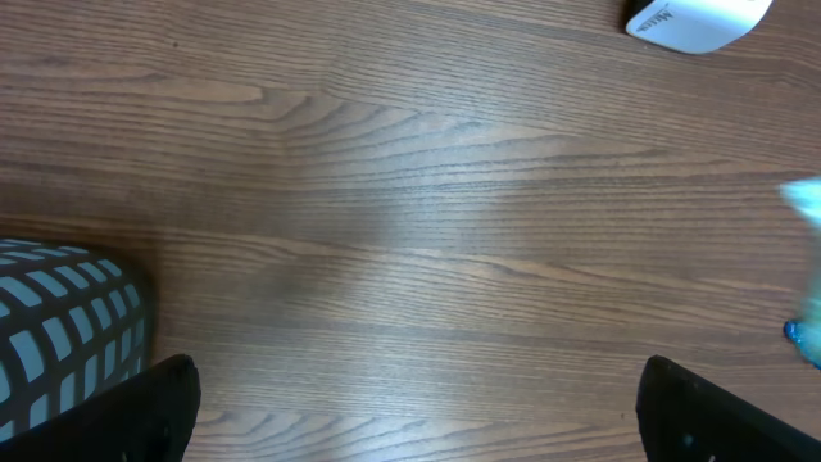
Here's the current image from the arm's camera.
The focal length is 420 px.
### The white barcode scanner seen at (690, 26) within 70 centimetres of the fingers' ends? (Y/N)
Y

